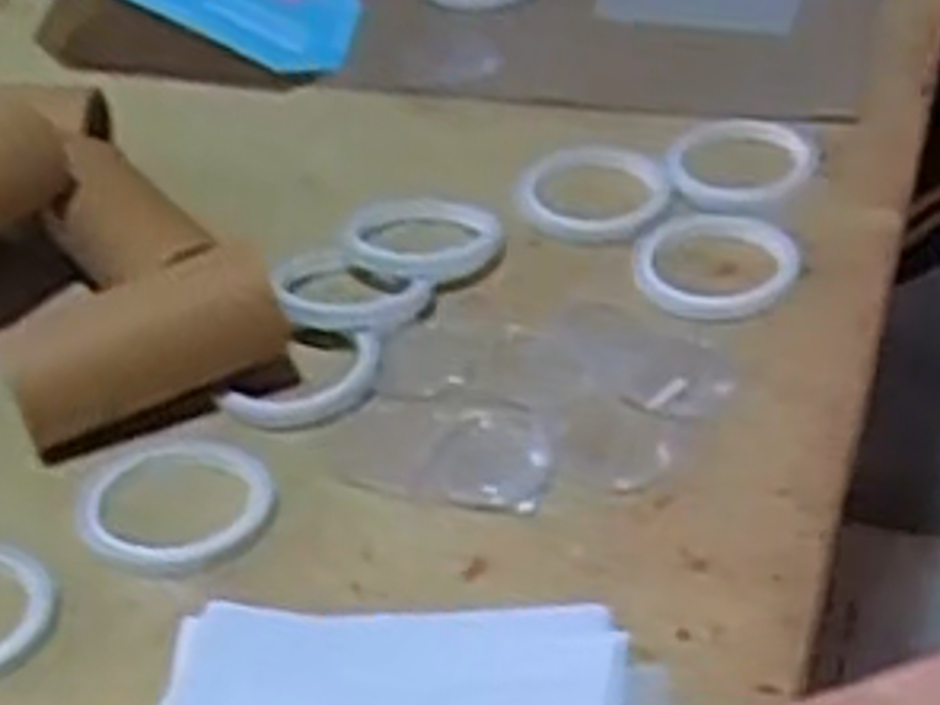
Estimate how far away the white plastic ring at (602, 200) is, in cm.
55.0
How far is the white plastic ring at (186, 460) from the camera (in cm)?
44.7
